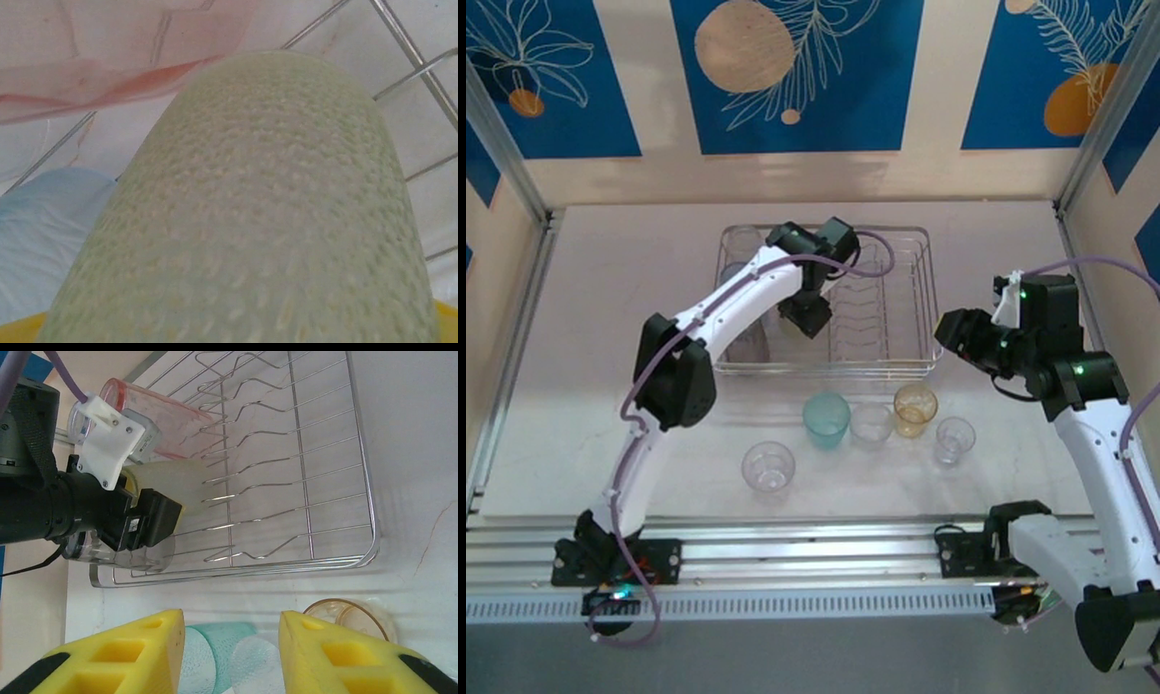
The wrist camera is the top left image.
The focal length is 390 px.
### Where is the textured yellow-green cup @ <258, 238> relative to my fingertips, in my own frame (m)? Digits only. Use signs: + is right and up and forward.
0.003, 0.037, -0.018

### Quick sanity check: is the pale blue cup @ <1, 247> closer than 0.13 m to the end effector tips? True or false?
true

